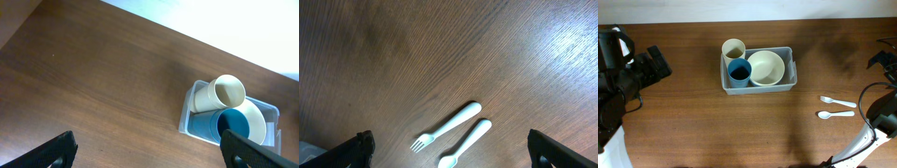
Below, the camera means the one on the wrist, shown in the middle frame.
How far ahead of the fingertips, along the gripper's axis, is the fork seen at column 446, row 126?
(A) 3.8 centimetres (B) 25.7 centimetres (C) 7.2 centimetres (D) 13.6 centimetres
(D) 13.6 centimetres
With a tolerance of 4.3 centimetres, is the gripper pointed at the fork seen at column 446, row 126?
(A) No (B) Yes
(A) No
